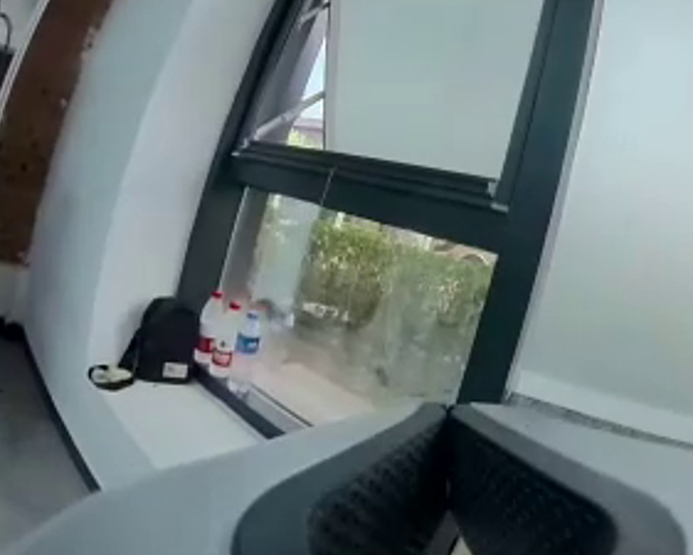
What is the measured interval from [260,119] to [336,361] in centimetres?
73.6

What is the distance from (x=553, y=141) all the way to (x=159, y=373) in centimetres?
114.9

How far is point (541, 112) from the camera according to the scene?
1.810ft

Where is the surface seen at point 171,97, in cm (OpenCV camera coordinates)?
(-48.9, -46.1, 92.2)

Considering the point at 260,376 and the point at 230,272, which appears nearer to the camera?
the point at 260,376

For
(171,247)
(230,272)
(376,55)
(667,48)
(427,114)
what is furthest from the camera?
(230,272)

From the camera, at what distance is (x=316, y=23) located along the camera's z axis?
1098 millimetres

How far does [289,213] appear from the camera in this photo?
1.085 m

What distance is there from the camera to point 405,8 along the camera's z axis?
0.918 meters

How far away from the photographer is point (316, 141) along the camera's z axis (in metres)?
1.183

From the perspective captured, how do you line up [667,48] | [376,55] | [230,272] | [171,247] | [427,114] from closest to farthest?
[667,48], [427,114], [376,55], [171,247], [230,272]

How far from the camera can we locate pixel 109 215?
938 mm

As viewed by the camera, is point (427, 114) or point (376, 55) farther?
point (376, 55)

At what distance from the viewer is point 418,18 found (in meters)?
0.895

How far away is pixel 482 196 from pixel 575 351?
1.128 ft

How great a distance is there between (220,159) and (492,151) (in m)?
0.779

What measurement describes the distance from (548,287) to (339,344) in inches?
20.85

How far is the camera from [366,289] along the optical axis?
0.908m

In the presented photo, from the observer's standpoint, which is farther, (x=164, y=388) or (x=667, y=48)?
(x=164, y=388)

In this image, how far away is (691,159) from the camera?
0.470 meters

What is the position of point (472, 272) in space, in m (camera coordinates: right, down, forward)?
(0.258, -0.007, 0.740)

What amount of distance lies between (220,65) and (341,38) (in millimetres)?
393

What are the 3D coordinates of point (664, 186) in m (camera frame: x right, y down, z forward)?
(0.576, -0.156, 0.505)
